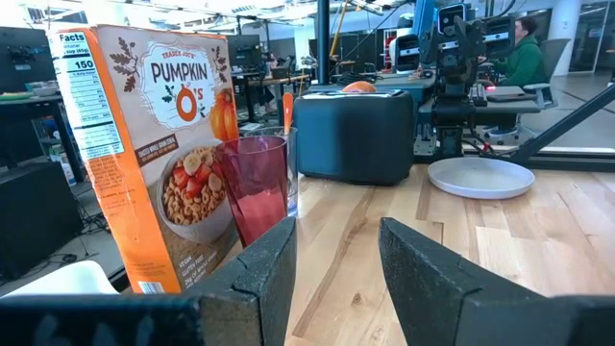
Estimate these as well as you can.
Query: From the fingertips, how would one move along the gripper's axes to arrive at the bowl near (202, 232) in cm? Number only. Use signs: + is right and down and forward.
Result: [-15, +15, +25]
